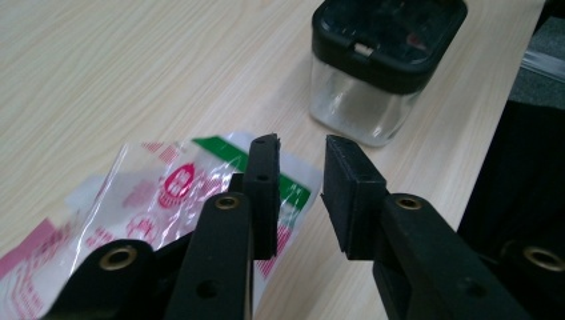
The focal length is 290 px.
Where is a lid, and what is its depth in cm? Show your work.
Pixel: (383, 39)
Endpoints: (312, 47), (447, 47)
Apparent size = 447 - 312 = 135 px
True size: about 7.3 cm
Depth = focal length * true size / apparent size = 290 * 7.3 / 135 = 15.7 cm
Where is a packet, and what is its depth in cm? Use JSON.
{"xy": [165, 176], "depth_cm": 17.3}
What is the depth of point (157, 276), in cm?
6.4
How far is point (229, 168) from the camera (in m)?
0.16
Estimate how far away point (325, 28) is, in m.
0.16
